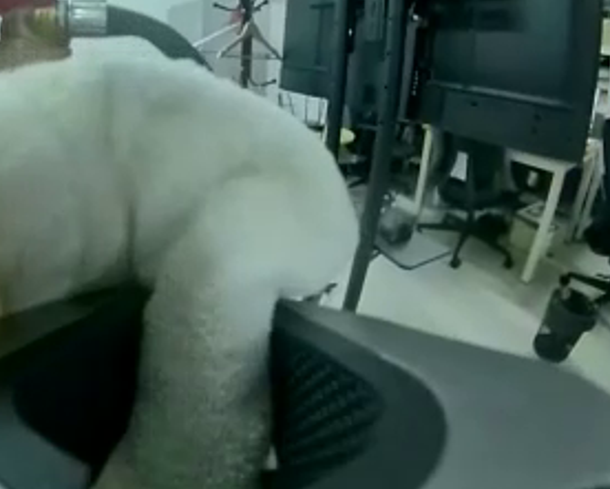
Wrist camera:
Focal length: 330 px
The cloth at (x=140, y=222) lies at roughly 85 mm from the camera.
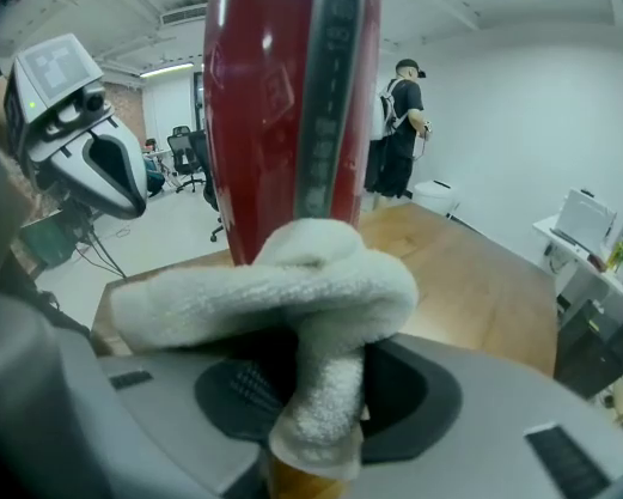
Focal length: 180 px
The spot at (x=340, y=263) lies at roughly 71 mm from the camera.
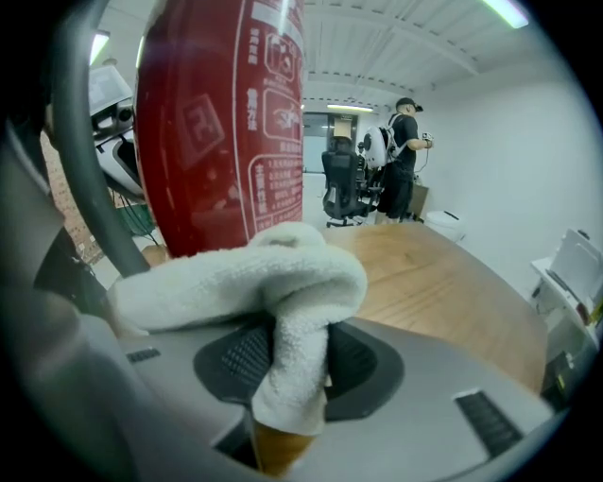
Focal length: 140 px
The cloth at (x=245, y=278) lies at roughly 68 mm from the camera.
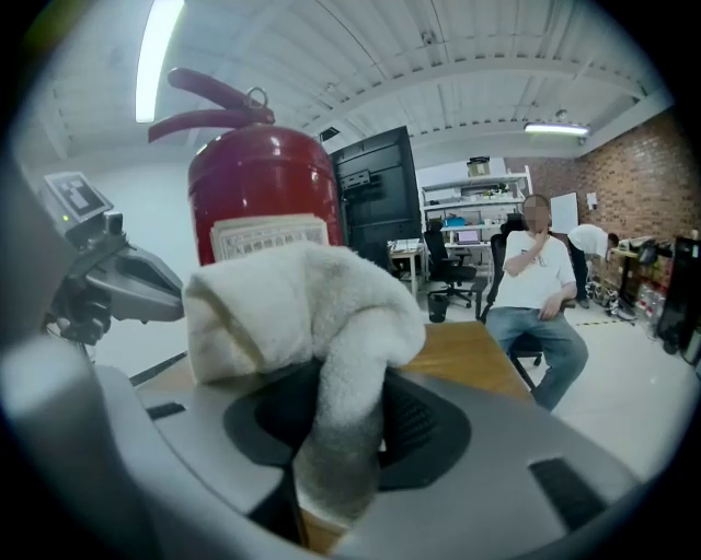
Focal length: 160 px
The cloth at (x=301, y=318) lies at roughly 87 mm from the camera.
